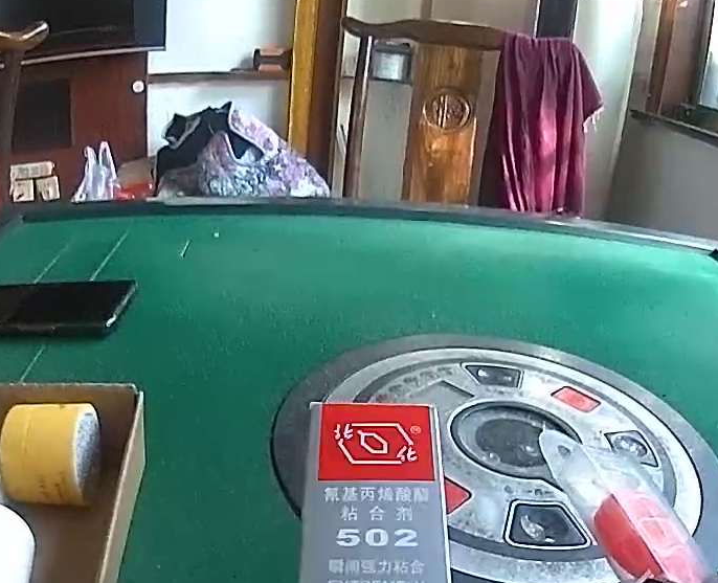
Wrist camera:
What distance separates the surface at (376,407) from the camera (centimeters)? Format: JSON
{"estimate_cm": 13}
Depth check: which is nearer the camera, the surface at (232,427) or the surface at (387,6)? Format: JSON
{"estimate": "surface at (232,427)"}
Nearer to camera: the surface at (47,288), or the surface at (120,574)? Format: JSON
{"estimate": "surface at (120,574)"}
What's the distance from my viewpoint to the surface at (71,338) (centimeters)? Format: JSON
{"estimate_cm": 37}
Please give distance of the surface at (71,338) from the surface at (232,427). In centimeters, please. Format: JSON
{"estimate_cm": 15}
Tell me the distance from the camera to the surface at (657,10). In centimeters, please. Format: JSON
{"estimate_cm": 185}
